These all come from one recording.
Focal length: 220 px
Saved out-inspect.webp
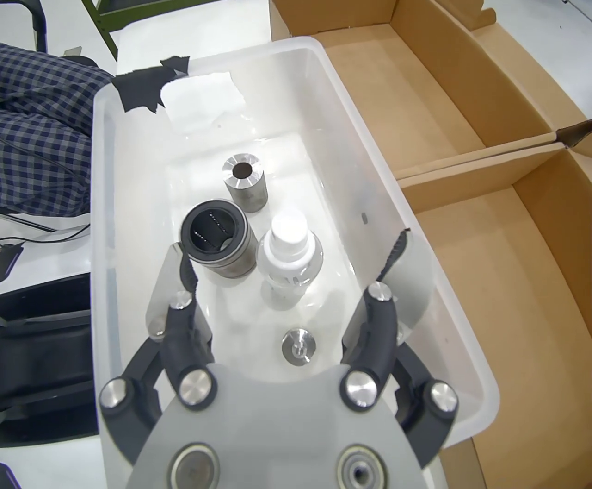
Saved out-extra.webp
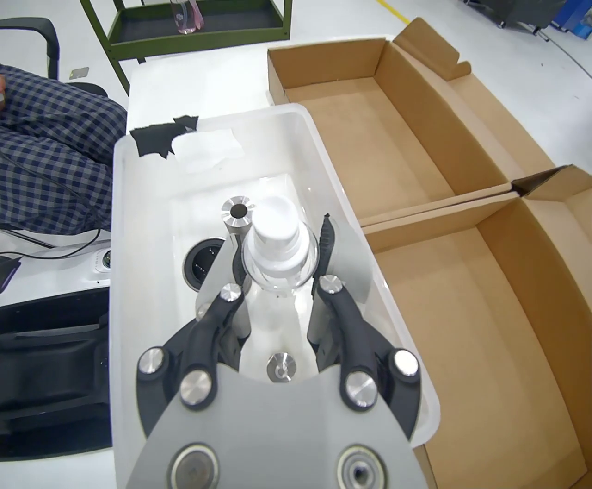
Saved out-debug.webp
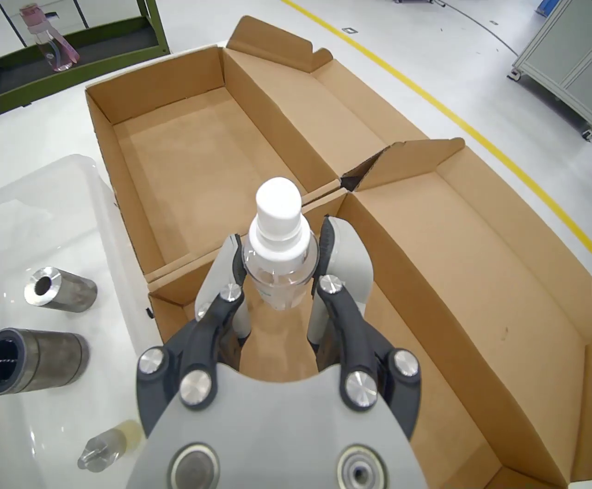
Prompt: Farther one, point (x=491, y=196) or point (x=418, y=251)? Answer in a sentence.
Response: Checking point (x=491, y=196) against point (x=418, y=251), the farther from the camera turns out to be point (x=491, y=196).

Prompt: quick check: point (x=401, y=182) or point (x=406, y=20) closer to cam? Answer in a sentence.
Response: In the comparison between point (x=401, y=182) and point (x=406, y=20), the closer to the camera is point (x=401, y=182).

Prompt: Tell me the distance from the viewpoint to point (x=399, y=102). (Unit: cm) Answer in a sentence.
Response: The z-distance from the camera to point (x=399, y=102) is 134.1 cm.

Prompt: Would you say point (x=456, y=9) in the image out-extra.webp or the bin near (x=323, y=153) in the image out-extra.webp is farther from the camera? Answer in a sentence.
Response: Out of point (x=456, y=9) in the image out-extra.webp and the bin near (x=323, y=153) in the image out-extra.webp, the one further from the camera is point (x=456, y=9) in the image out-extra.webp.

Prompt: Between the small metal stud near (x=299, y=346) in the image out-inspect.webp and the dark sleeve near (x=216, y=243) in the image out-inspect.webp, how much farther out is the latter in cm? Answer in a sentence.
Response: Relative to the camera, the dark sleeve near (x=216, y=243) in the image out-inspect.webp is deeper than the small metal stud near (x=299, y=346) in the image out-inspect.webp by 5.6 cm.

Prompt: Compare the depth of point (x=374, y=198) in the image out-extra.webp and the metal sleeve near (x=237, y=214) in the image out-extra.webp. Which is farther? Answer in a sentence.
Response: Of point (x=374, y=198) in the image out-extra.webp and the metal sleeve near (x=237, y=214) in the image out-extra.webp, the one sitting further away is point (x=374, y=198) in the image out-extra.webp.

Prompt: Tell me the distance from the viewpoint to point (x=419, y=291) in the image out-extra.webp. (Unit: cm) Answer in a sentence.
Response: Point (x=419, y=291) in the image out-extra.webp lies at roughly 25.0 cm from the camera.

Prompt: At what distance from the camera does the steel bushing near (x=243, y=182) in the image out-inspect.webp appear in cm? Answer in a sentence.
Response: Measured from the camera, the steel bushing near (x=243, y=182) in the image out-inspect.webp is 19.3 cm away.

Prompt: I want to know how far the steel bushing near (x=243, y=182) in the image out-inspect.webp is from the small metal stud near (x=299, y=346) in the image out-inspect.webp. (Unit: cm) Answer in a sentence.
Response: The small metal stud near (x=299, y=346) in the image out-inspect.webp lies at a distance from the steel bushing near (x=243, y=182) in the image out-inspect.webp of about 13.9 cm.

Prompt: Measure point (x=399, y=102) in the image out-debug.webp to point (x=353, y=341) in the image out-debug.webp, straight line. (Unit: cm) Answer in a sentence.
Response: The distance from point (x=399, y=102) in the image out-debug.webp to point (x=353, y=341) in the image out-debug.webp is 167.3 cm.

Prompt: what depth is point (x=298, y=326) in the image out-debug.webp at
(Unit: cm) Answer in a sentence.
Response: The range from the camera to point (x=298, y=326) in the image out-debug.webp is 23.3 cm.

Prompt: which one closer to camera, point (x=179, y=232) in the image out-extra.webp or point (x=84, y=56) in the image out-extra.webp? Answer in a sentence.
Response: Of point (x=179, y=232) in the image out-extra.webp and point (x=84, y=56) in the image out-extra.webp, the camera is closer to point (x=179, y=232) in the image out-extra.webp.

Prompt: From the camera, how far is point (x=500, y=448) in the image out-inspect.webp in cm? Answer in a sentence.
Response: The estimated depth of point (x=500, y=448) in the image out-inspect.webp from the camera is 16.2 cm.

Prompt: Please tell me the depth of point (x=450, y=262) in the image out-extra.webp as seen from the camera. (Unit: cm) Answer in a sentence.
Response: The image puts point (x=450, y=262) in the image out-extra.webp at a depth of 26.4 cm.

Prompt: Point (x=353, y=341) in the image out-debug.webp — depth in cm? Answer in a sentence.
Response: The depth at point (x=353, y=341) in the image out-debug.webp is 6.9 cm.

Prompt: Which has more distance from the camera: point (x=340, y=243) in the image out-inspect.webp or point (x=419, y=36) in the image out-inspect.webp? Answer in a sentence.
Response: Comparing point (x=419, y=36) in the image out-inspect.webp with point (x=340, y=243) in the image out-inspect.webp, the object at greater depth is point (x=419, y=36) in the image out-inspect.webp.

